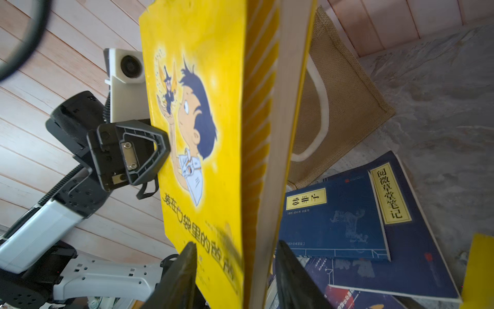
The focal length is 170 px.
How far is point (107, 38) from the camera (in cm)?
56.1
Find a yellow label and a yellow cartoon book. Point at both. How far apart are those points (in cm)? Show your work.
Yellow label: pixel (393, 208), depth ~ 24.6 cm
Yellow cartoon book: pixel (225, 52), depth ~ 7.0 cm
Gap across the image ~ 25.4 cm
Depth gap = 24.6 - 7.0 = 17.6 cm
Straight-line distance = sqrt(gap across the image**2 + depth gap**2) = sqrt(25.4**2 + 17.6**2) = 30.9 cm
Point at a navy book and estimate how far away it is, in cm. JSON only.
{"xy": [332, 223], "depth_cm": 29.6}
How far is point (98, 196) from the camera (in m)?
0.254
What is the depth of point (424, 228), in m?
0.212
